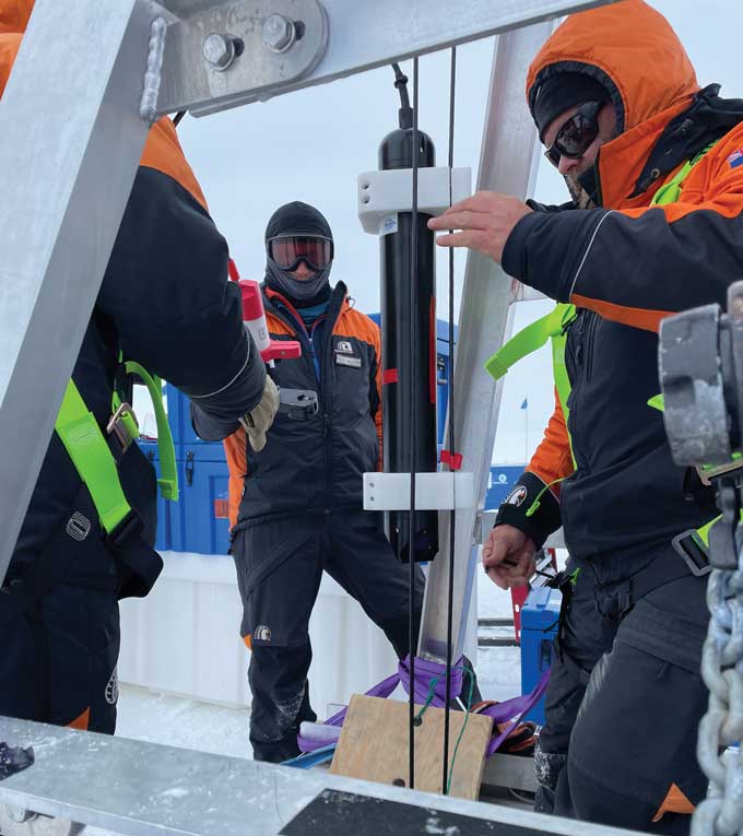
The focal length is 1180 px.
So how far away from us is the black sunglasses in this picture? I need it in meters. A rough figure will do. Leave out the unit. 2.4
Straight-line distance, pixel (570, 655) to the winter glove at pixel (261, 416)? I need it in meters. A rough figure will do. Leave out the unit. 0.8
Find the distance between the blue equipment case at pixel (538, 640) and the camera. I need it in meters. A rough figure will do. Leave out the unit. 3.7
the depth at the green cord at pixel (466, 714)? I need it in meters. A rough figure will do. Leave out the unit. 2.6
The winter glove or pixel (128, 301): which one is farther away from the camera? winter glove
